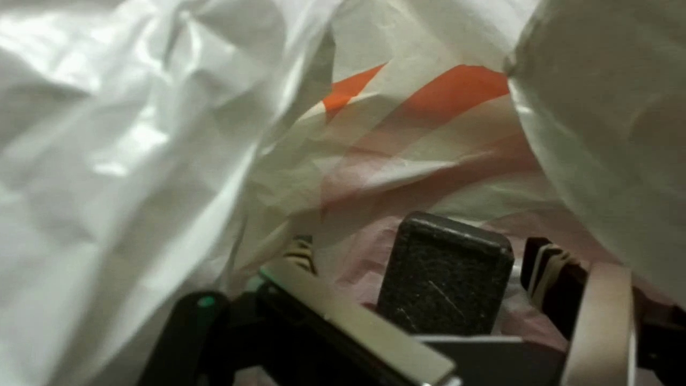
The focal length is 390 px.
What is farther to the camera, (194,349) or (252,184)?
(252,184)

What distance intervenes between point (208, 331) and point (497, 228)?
0.136m

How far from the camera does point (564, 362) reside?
8.3 cm

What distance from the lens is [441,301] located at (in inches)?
6.10

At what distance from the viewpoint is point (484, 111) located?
18.0cm

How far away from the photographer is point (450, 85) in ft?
0.608

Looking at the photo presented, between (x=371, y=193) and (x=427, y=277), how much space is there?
5.7cm

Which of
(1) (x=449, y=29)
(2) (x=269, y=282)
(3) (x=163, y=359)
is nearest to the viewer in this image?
(3) (x=163, y=359)

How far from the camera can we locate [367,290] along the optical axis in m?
0.201

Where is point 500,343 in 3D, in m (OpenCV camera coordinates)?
(0.036, 0.035, 0.092)

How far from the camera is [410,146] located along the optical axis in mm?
194

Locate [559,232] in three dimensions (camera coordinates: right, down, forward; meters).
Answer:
(0.094, 0.016, 0.172)

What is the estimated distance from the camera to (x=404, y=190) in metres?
0.194

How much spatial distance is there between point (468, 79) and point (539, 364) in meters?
0.133

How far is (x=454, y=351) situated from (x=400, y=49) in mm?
149

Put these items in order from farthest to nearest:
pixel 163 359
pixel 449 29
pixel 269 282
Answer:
pixel 449 29, pixel 269 282, pixel 163 359

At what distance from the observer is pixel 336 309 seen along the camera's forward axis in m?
0.093

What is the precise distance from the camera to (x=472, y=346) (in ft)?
0.292

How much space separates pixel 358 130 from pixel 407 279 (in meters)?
0.082

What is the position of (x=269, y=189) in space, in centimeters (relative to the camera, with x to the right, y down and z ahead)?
(-4.1, -0.3, 21.3)

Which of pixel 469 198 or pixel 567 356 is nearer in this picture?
pixel 567 356

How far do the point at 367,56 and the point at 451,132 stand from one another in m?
0.056

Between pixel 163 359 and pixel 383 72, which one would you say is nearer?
pixel 163 359
